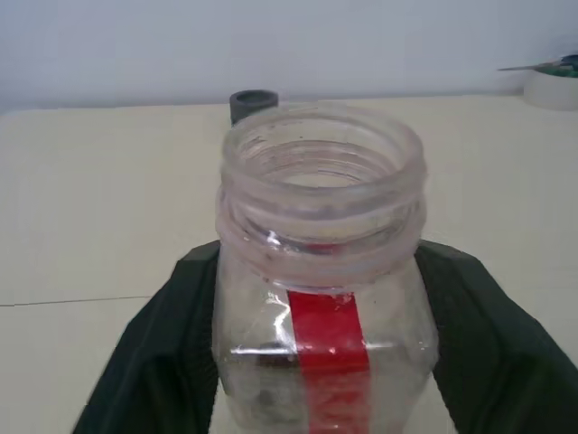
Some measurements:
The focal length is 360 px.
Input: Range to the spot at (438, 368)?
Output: 7.2 centimetres.
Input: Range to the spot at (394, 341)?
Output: 6.6 centimetres.
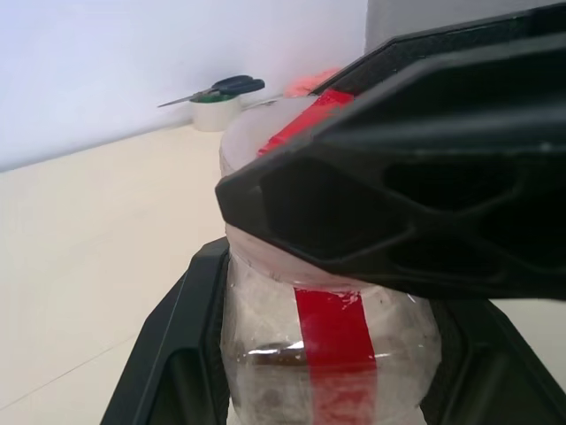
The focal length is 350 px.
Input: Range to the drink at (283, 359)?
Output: 5.9 centimetres.
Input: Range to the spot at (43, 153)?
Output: 48.7 centimetres.
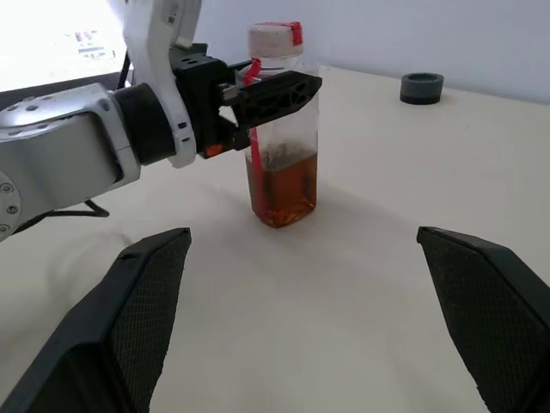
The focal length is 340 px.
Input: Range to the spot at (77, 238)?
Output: 30.5 centimetres.
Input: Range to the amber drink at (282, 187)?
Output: 27.5 centimetres.
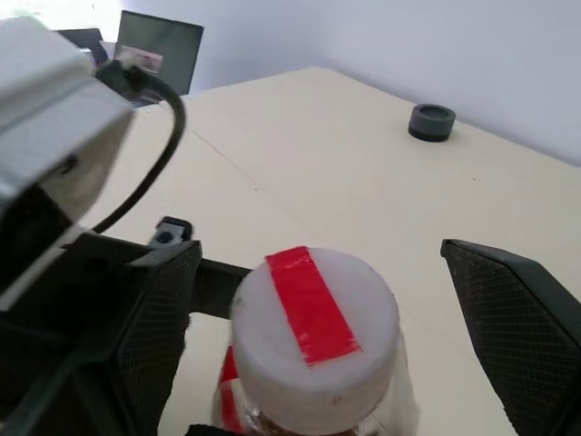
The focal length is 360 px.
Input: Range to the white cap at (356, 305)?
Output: 7.6 centimetres.
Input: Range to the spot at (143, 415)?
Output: 6.5 centimetres.
